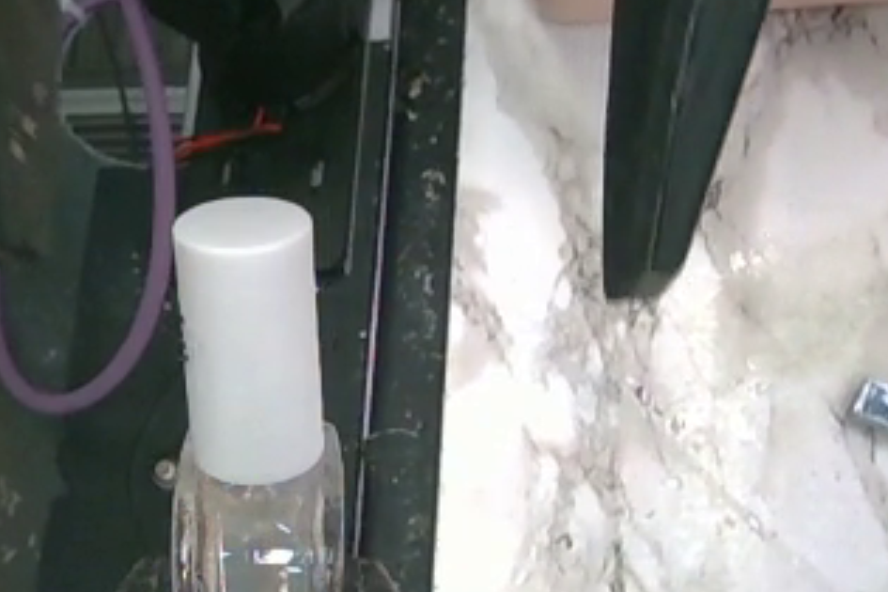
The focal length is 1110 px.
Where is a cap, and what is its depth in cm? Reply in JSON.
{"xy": [243, 252], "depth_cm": 11.4}
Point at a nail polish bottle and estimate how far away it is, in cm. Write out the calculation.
Location: (257, 506)
Opposite edges: (179, 473), (342, 473)
Size in the image = 342 - 179 = 163 px
Real size ~ 2.0 cm
Depth = focal length * real size / size in the image = 1110 * 2.0 / 163 = 13.6 cm
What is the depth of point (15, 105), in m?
0.115
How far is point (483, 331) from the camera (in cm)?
43.5
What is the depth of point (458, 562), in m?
0.413
